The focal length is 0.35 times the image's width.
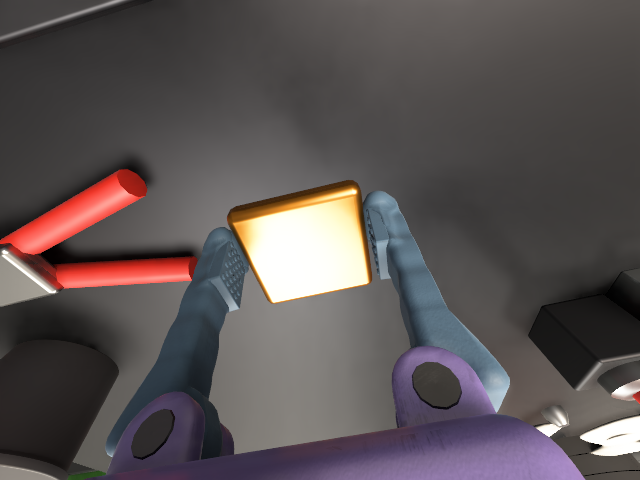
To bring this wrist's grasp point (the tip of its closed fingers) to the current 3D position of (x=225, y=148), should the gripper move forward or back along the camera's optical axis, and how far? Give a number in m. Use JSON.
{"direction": "forward", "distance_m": 0.073}

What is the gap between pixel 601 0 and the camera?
0.559 feet

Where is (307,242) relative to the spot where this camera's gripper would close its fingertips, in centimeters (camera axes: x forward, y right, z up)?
(-0.5, 0.3, -0.5)

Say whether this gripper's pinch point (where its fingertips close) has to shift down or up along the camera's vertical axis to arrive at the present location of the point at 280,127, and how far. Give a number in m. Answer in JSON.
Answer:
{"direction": "up", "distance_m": 0.090}

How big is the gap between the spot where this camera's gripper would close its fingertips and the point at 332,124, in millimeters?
117

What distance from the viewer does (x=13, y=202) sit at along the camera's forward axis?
0.221m

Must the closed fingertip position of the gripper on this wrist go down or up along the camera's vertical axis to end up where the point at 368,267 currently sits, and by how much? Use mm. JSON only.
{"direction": "down", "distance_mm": 20}

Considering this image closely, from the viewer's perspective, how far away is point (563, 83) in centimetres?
19.8

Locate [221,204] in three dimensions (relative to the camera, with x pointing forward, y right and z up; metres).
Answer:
(0.237, -0.096, 0.035)

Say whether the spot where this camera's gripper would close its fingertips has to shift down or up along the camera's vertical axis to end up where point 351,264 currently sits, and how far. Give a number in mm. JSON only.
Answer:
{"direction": "down", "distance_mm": 18}

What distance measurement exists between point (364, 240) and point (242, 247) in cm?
6.6

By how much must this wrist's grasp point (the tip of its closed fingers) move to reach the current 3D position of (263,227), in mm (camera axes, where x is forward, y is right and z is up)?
(-12, -19, 3)

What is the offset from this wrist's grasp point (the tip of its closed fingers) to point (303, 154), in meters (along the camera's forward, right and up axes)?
(0.080, -0.005, 0.072)

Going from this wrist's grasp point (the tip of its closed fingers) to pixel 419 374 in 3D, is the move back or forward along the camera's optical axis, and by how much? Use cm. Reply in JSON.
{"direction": "back", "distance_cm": 8.3}

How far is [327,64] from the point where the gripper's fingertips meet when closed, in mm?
135

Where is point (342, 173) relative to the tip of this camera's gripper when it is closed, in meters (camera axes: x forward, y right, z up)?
(0.093, 0.031, 0.059)

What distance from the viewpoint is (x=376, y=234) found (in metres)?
0.101

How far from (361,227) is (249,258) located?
6.3 cm

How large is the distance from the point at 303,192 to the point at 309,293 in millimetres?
65

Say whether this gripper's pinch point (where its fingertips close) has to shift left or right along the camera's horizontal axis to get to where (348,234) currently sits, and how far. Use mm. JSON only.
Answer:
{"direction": "right", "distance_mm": 25}
